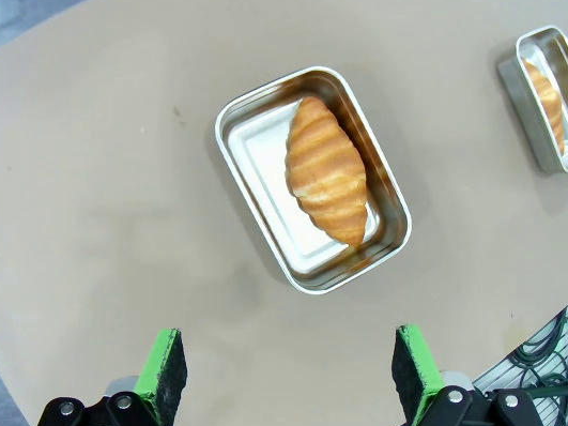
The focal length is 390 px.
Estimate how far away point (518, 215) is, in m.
0.42
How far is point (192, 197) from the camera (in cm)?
36.6
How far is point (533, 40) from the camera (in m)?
0.39
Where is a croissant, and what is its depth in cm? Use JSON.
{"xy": [325, 168], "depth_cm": 33.9}
